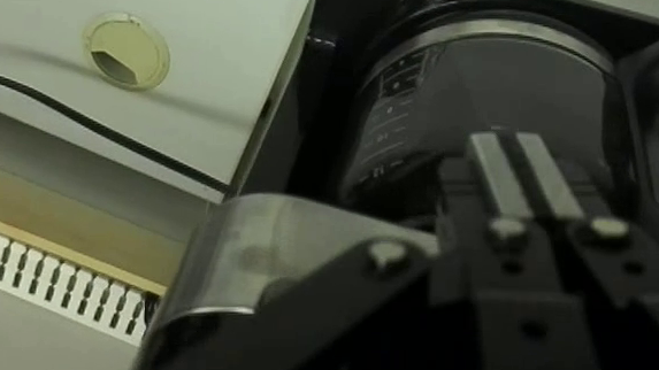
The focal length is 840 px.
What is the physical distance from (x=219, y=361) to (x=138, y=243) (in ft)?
1.90

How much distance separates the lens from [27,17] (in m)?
0.69

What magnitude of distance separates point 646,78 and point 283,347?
31.2cm

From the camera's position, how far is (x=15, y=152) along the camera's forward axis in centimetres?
72.8

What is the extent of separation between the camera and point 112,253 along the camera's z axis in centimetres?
64.1

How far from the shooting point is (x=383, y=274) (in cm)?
11.8

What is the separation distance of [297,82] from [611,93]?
0.489 ft

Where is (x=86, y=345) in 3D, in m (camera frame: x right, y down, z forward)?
(-0.188, 0.123, 0.677)

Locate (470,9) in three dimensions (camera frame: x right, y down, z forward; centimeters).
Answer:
(6.8, -8.4, 39.5)

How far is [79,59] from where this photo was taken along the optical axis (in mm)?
704

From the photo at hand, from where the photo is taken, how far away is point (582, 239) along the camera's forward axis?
13.0 centimetres

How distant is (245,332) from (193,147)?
0.64 m

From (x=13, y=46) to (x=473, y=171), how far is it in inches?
25.00

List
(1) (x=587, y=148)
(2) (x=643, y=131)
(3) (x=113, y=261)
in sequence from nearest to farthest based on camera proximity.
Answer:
(1) (x=587, y=148) → (2) (x=643, y=131) → (3) (x=113, y=261)

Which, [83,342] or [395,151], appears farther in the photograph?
[83,342]

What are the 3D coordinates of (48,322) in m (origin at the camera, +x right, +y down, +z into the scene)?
(-0.216, 0.105, 0.671)

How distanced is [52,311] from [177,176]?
0.16 meters

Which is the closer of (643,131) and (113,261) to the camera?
(643,131)

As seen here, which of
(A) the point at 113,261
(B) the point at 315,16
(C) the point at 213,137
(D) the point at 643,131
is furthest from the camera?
(C) the point at 213,137

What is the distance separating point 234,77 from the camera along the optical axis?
68.6 cm

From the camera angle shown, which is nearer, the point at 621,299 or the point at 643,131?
the point at 621,299

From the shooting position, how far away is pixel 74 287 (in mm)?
644

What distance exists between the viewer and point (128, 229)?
2.210ft
